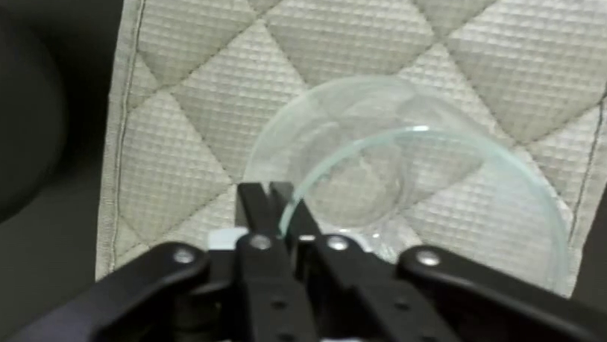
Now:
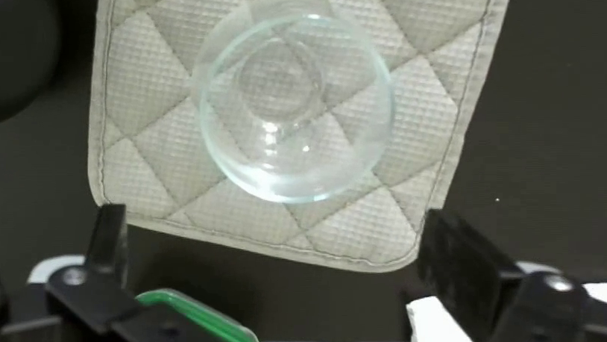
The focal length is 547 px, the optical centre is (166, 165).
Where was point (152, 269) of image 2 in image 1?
out of view
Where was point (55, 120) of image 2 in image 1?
[59, 220]
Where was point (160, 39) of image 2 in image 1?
[188, 125]
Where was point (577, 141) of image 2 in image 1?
out of view
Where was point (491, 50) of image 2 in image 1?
out of view
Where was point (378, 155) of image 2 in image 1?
hidden
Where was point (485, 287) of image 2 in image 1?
on the gripper
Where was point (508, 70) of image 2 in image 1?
out of view
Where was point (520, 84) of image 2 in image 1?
out of view
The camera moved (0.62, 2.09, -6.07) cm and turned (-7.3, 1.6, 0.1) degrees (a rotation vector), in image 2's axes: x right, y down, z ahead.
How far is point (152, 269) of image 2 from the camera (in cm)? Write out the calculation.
Match in image 1: out of view, so can't triangulate
Depth ≈ 36.2 cm
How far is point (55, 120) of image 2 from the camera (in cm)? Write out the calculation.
Match in image 1: (59, 220)
Lens distortion: small
Without the rotation = (59, 220) rotated by (7.3, -1.6, -0.1) degrees = (44, 150)
Shift in y = 150 − 120 = 30 px
Pixels from centre = 150 − 165 = -15 px
Depth = (focal length × move down − pixels from centre × move ahead) / shift = (547 × 2.09 − (-15) × (-6.07)) / 30 = (1143.23 − 91.05) / 30 = 1052.18 / 30 = 35.1 cm
